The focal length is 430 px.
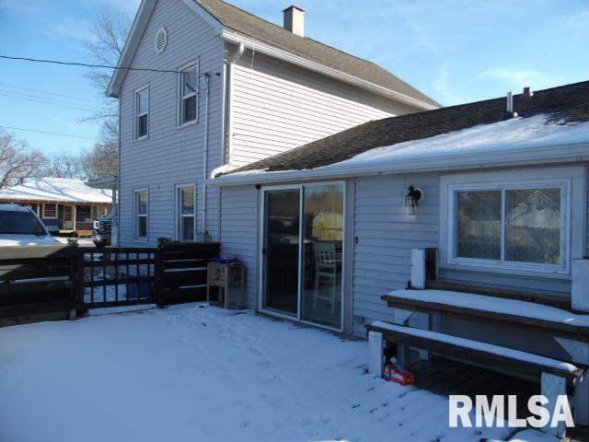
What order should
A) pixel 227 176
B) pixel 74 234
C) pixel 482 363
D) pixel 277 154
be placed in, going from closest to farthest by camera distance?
1. pixel 482 363
2. pixel 227 176
3. pixel 277 154
4. pixel 74 234

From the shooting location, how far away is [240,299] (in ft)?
25.3

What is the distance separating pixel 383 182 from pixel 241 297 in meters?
3.47

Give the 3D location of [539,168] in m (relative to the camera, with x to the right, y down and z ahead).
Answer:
(2.39, -0.51, 4.23)

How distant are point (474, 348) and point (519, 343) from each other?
4.06ft

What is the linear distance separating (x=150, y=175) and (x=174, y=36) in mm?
3394

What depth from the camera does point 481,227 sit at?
4.75 metres

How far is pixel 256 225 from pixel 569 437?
537cm

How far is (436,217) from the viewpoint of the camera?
201 inches

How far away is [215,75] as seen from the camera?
8.73 m

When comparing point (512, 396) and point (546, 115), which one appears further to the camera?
point (546, 115)

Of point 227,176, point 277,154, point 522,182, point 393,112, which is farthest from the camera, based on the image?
point 393,112

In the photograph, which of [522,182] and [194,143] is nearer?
[522,182]

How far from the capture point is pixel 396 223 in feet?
18.2

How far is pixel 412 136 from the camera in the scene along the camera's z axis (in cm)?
663

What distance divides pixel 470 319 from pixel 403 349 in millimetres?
758

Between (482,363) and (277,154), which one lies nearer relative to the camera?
(482,363)

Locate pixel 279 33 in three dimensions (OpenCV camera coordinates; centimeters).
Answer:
(-39, -475, 1102)

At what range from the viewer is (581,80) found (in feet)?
23.1

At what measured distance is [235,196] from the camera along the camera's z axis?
8.15 meters

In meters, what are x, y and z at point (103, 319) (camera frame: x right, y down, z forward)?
(-2.94, 1.51, 6.68)

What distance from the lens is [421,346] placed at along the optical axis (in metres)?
3.93

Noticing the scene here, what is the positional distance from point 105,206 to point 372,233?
31093mm
